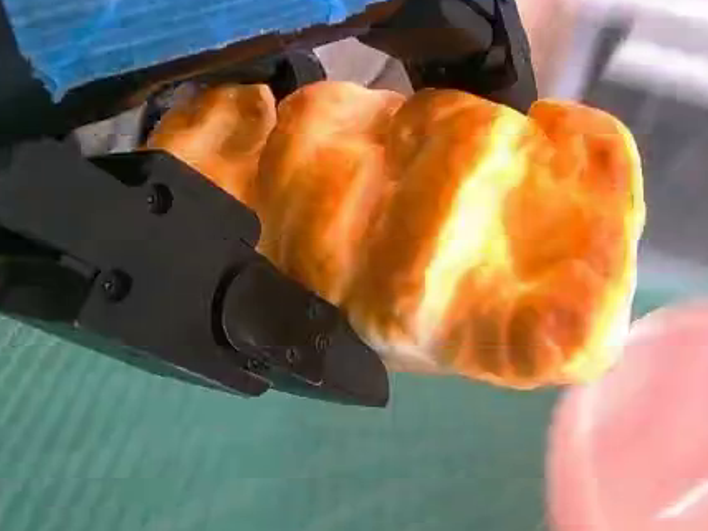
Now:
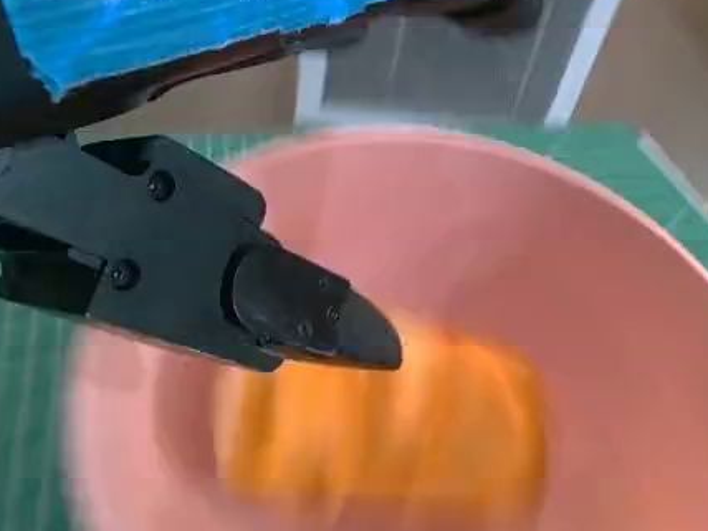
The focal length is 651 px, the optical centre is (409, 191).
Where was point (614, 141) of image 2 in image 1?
out of view
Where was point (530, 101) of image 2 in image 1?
out of view
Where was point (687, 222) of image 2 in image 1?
out of view
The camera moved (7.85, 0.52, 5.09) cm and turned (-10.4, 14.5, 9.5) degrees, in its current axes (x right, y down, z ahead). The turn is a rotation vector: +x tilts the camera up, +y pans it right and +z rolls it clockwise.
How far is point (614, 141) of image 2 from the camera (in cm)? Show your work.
In image 1: out of view, so can't triangulate
Depth by eye ≈ 44.4 cm
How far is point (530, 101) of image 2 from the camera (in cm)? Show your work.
In image 1: out of view, so can't triangulate
Depth by eye ≈ 136.6 cm
